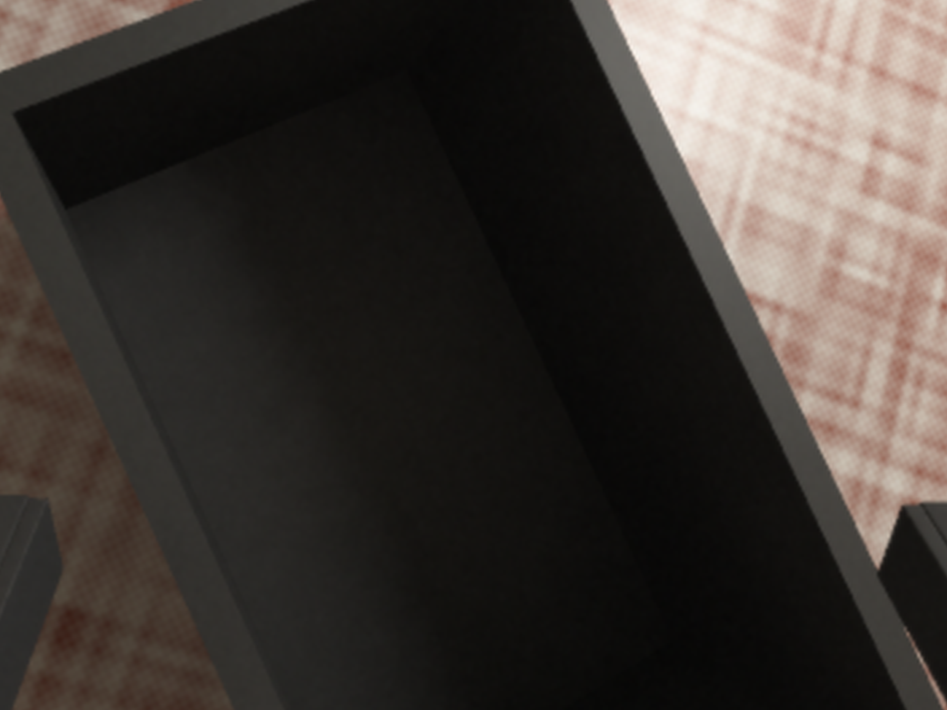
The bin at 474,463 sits 4.5in from the gripper's fingertips.
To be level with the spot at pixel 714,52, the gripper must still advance 6.5in.
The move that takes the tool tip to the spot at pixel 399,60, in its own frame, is 0.3in to the left, 0.4in up and 5.1in forward.
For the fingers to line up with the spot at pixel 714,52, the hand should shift 2.9in to the right.
